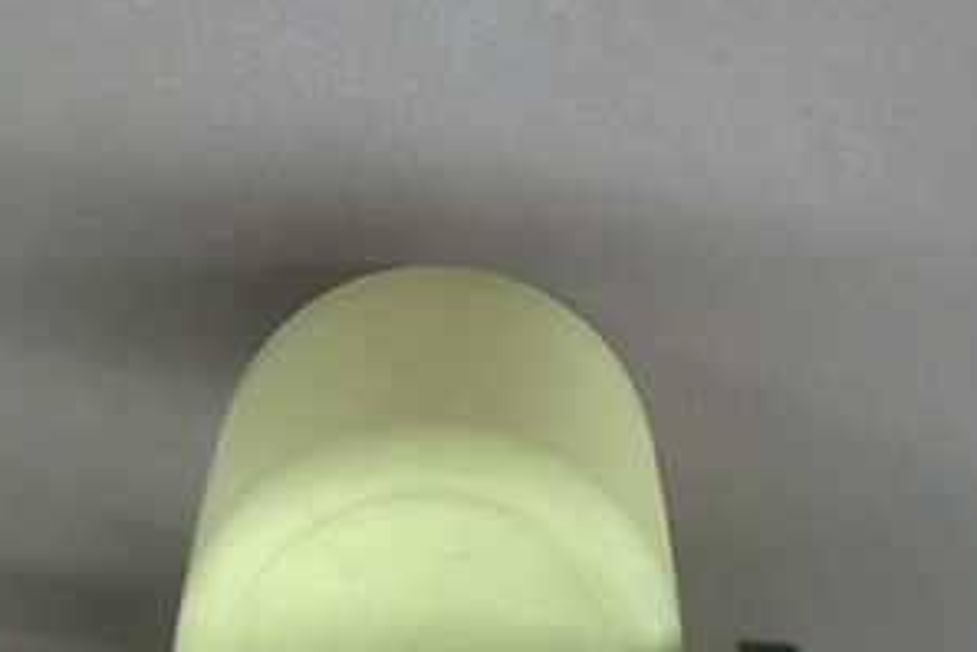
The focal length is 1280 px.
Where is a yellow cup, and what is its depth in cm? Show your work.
Position in the image: (429, 637)
Edge pixels: (191, 548), (681, 646)
Size in the image = sqrt((681 - 191)^2 + (646 - 548)^2) = 500 px
Physical size ≈ 5.6 cm
Distance from the camera = focal length * physical size / size in the image = 1280 * 5.6 / 500 = 14.3 cm
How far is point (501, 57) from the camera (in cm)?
21.5
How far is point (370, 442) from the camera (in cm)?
14.0
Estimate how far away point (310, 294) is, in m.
0.216
